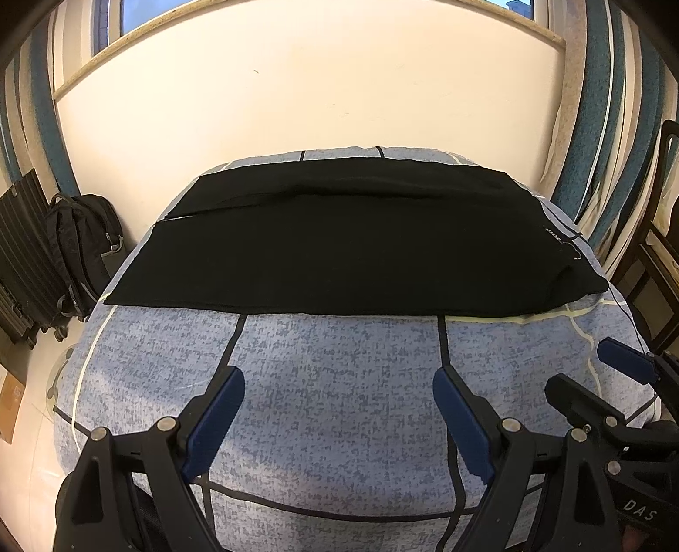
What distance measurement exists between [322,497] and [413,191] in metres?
0.37

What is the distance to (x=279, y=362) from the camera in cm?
20.3

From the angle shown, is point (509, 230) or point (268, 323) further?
point (509, 230)

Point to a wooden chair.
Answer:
[664, 238]

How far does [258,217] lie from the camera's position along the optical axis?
335 millimetres

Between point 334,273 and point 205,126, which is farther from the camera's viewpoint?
point 205,126

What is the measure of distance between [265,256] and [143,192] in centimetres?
77.9

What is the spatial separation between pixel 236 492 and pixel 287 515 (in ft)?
0.12

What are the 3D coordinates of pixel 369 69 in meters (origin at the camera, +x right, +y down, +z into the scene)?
(0.070, -0.498, 0.502)

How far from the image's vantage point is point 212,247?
29.9 cm

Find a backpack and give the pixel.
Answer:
[81,252]

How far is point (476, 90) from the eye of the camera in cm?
50.8

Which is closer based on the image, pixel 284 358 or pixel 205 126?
pixel 284 358

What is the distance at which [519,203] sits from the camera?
0.36 meters

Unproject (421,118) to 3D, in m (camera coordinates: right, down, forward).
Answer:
(0.209, -0.408, 0.584)

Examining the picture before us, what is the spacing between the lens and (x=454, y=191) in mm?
367

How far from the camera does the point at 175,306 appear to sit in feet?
0.78

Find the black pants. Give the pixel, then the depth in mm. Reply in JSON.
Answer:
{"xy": [342, 243], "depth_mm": 289}

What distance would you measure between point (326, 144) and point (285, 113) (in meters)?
0.14

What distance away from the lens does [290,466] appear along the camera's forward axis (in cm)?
14.4
